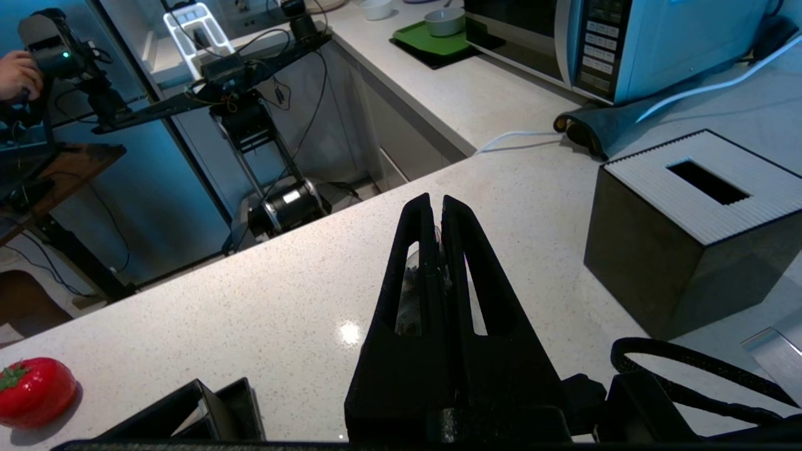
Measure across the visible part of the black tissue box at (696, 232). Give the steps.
Real span ≈ 18.9 cm
Edges: (666, 143), (725, 316)
Apparent span = √((725 − 666)² + (316 − 143)²) = 183 px
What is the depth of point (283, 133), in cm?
169.4
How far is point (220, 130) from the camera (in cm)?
135.9
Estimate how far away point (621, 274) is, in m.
0.45
